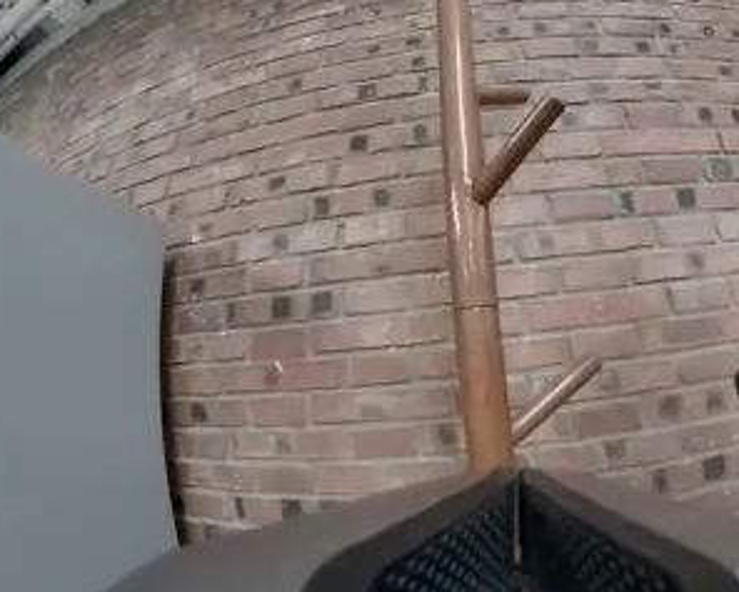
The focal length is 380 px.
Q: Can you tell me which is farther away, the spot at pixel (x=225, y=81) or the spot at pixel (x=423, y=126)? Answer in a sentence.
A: Of the spot at pixel (x=225, y=81) and the spot at pixel (x=423, y=126), the one farther from the camera is the spot at pixel (x=225, y=81).
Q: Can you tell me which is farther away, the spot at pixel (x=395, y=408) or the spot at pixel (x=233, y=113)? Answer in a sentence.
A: Of the spot at pixel (x=395, y=408) and the spot at pixel (x=233, y=113), the one farther from the camera is the spot at pixel (x=233, y=113).
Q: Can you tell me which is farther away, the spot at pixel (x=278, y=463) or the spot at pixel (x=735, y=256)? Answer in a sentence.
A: Of the spot at pixel (x=278, y=463) and the spot at pixel (x=735, y=256), the one farther from the camera is the spot at pixel (x=278, y=463).
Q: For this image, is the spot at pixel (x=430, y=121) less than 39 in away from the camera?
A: yes
